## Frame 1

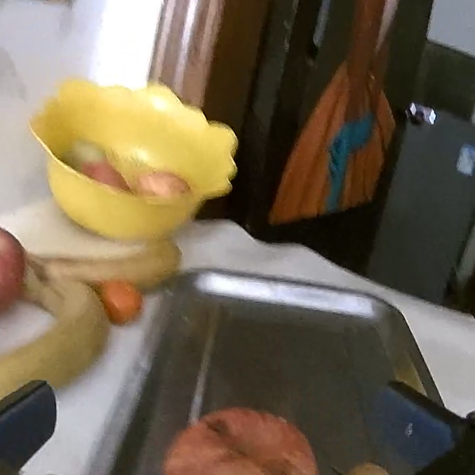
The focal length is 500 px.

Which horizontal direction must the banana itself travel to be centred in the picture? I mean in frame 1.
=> Right
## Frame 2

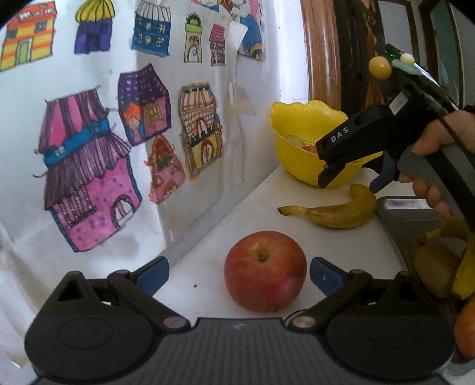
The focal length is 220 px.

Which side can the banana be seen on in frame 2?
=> Right
